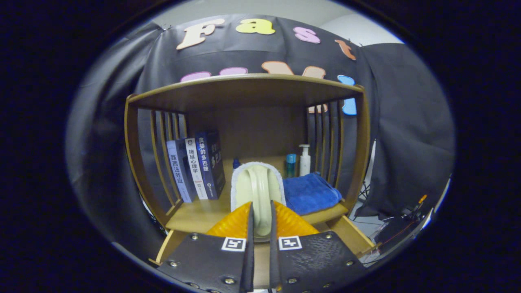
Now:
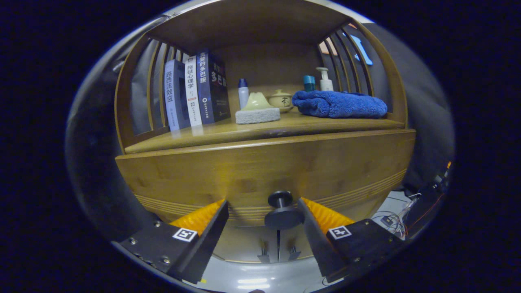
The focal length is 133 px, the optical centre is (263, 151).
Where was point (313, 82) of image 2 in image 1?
[294, 160]
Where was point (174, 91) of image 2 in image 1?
[182, 173]
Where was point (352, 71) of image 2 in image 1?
[328, 158]
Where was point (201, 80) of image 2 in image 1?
[204, 169]
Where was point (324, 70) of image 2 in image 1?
[305, 147]
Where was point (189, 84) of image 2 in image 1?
[194, 169]
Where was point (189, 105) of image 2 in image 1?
[196, 186]
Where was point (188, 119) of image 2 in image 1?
[196, 194]
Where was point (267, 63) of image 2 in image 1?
[257, 135]
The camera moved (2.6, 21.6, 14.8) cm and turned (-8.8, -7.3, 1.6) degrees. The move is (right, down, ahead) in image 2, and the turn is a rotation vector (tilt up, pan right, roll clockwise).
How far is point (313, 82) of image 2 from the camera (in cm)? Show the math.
Same point in image 1: (294, 160)
Lens distortion: too large to triangulate
Depth ≈ 35.4 cm
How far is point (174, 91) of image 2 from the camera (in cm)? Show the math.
Same point in image 1: (182, 173)
Lens distortion: too large to triangulate
Depth ≈ 26.0 cm
